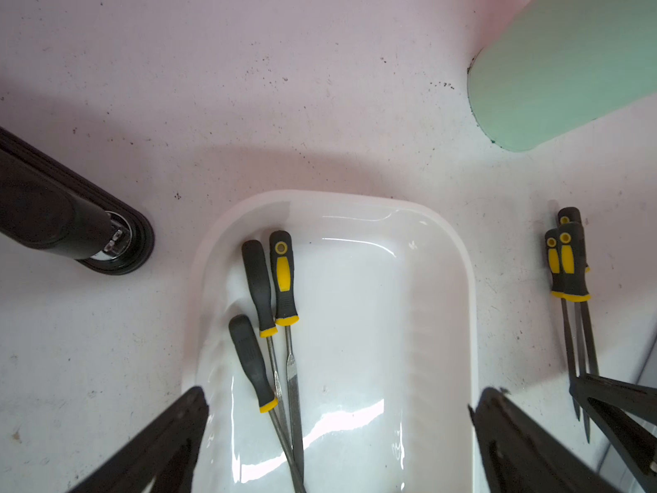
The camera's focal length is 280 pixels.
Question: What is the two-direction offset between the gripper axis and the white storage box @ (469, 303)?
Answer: It's 8.3 centimetres right and 2.4 centimetres down.

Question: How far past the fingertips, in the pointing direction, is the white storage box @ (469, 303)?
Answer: Still 8.2 centimetres.

